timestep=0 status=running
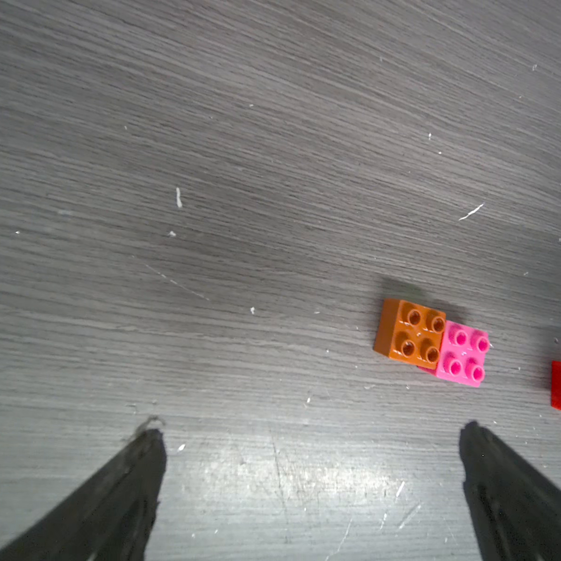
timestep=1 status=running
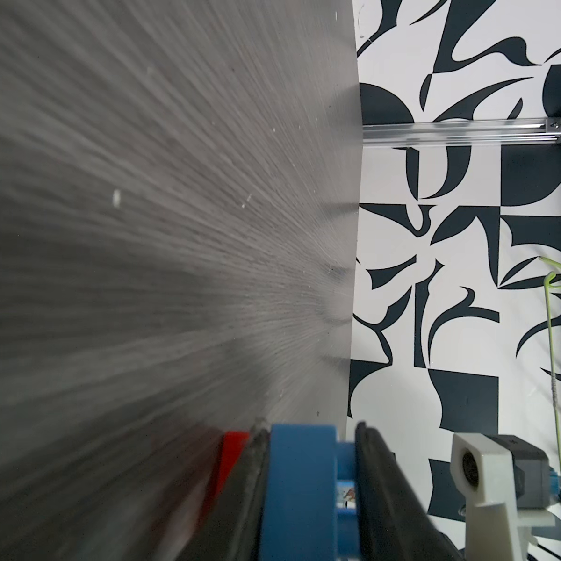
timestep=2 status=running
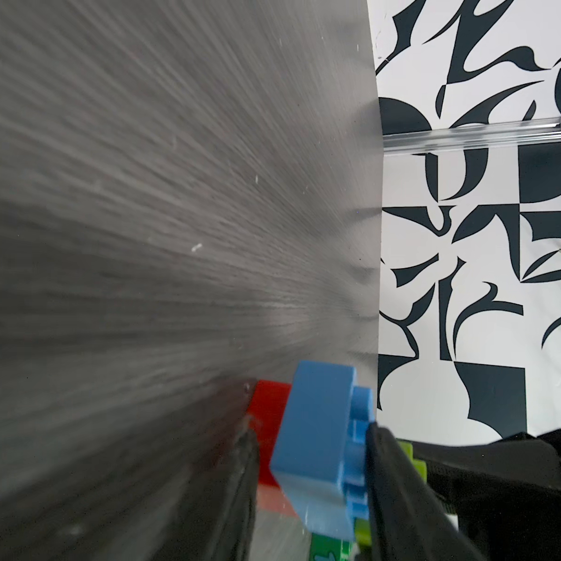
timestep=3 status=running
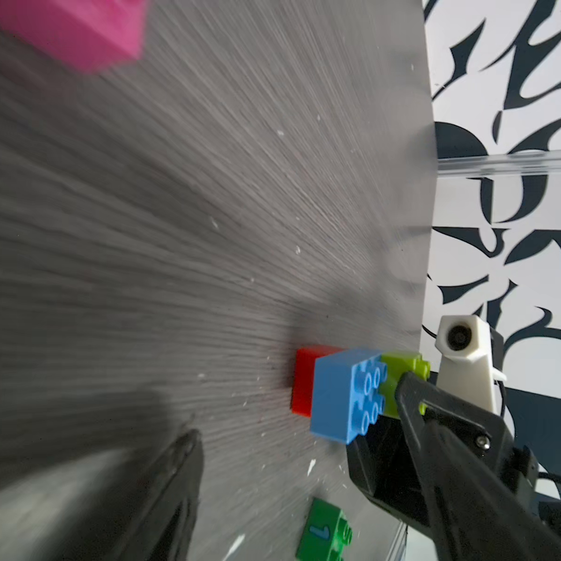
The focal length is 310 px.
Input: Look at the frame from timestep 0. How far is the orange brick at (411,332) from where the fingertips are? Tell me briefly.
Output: About 10.1 centimetres straight-line.
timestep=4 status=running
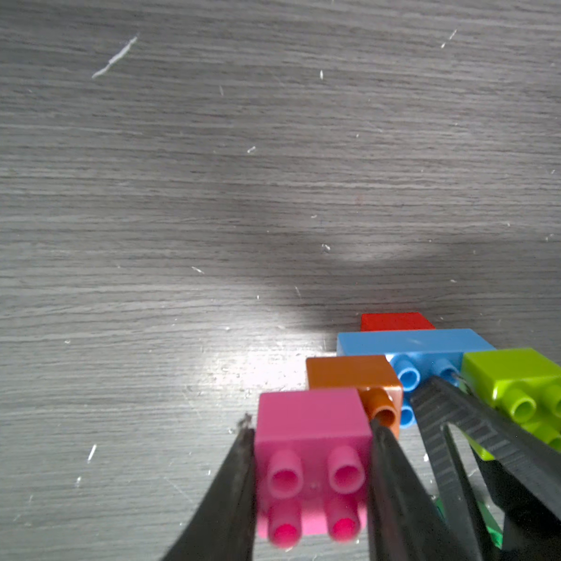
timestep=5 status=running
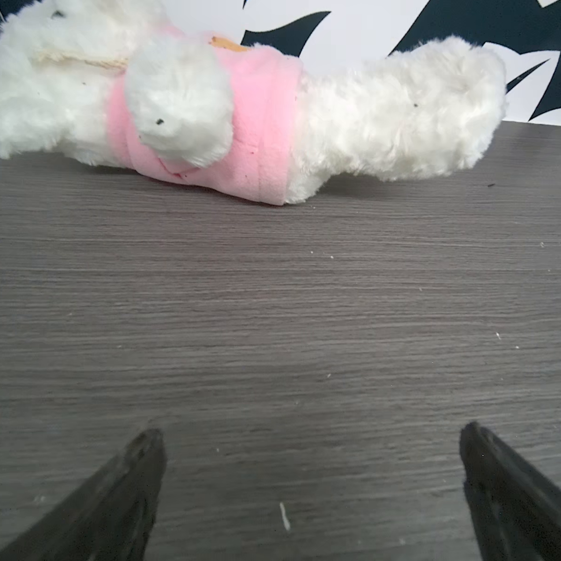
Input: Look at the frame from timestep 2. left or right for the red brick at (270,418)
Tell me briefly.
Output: Confirmed: left.
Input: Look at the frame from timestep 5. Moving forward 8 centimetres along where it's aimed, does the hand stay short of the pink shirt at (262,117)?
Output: Yes.
